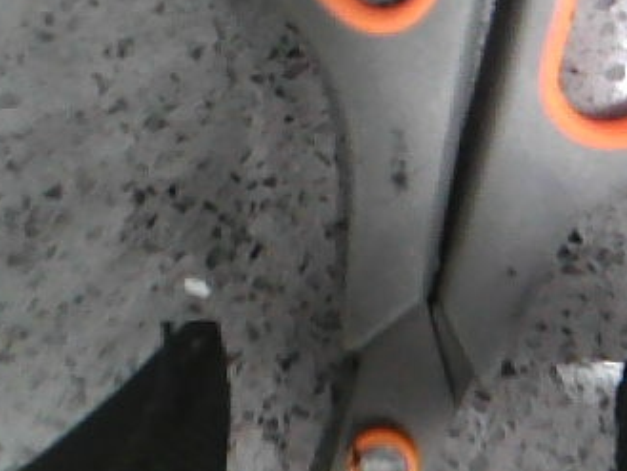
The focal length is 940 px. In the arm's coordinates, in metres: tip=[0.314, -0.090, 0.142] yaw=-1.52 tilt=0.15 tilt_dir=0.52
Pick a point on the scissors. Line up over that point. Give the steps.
Scissors: pixel (473, 163)
Where the gripper would land: (433, 332)
Offset right in the picture ≈ 0.005 m
Offset up in the picture ≈ 0.025 m
Picture right, in the arm's axes = (cos(yaw), sin(yaw)) = (cos(-1.52), sin(-1.52)) = (0.051, -0.999)
Picture up, in the arm's axes = (-sin(yaw), cos(yaw)) = (0.999, 0.051)
Move = offset right × picture right + offset up × picture up = 0.005 × (0.051, -0.999) + 0.025 × (0.999, 0.051) = (0.025, -0.004) m
Goal = tip + move = (0.314, -0.090) + (0.025, -0.004) = (0.339, -0.094) m
Length of the move = √(0.025² + (-0.004)²) = 0.025 m
Lined up already (within 0.02 m)? 0.025 ≥ 0.02, so no
